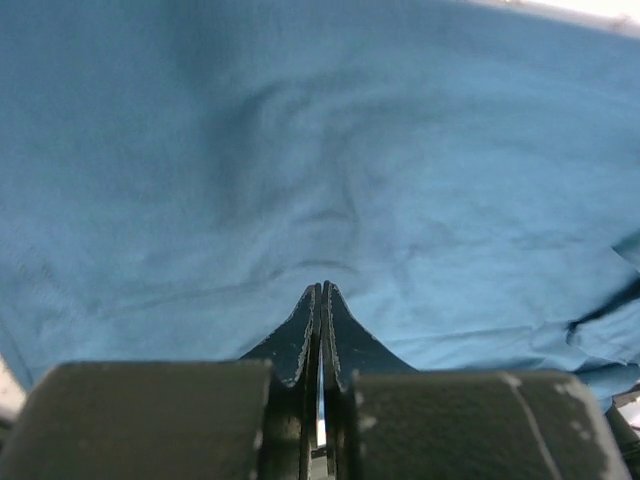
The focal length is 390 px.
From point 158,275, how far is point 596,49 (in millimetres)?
210

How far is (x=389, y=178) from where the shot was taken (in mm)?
178

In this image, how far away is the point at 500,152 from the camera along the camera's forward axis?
182mm

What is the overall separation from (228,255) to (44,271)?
7.6 cm

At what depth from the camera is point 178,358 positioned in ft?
0.77

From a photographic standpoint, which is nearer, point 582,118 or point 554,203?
point 582,118

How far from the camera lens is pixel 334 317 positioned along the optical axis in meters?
0.10

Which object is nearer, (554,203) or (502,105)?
(502,105)

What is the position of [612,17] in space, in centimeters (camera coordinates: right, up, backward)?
(11.0, 8.6, -14.9)

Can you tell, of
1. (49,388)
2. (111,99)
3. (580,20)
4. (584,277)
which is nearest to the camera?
(49,388)

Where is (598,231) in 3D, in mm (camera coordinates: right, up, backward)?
(178, 7, -252)

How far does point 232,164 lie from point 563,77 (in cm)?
14.0

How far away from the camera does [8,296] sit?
0.552 feet

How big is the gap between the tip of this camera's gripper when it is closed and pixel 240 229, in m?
0.05

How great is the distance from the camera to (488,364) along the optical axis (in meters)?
0.36

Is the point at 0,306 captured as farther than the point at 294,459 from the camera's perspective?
Yes

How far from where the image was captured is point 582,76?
0.528ft

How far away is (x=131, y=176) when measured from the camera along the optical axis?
144 mm

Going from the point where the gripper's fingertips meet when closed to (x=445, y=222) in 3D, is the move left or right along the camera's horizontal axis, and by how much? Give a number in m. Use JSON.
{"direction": "right", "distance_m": 0.065}

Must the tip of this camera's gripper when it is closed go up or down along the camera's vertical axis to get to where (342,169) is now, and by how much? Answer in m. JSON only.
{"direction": "up", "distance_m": 0.049}

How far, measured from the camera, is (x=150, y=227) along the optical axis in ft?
0.53

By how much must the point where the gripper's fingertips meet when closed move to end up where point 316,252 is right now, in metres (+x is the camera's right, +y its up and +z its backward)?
(-0.003, 0.013, -0.051)

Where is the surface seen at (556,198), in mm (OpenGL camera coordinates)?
(129, 24, -217)

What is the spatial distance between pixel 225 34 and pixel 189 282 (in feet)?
0.38

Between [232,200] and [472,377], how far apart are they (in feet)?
0.47

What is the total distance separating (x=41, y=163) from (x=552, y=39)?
0.19 metres

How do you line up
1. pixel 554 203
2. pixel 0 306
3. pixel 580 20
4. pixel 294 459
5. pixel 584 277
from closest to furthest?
1. pixel 294 459
2. pixel 580 20
3. pixel 0 306
4. pixel 554 203
5. pixel 584 277
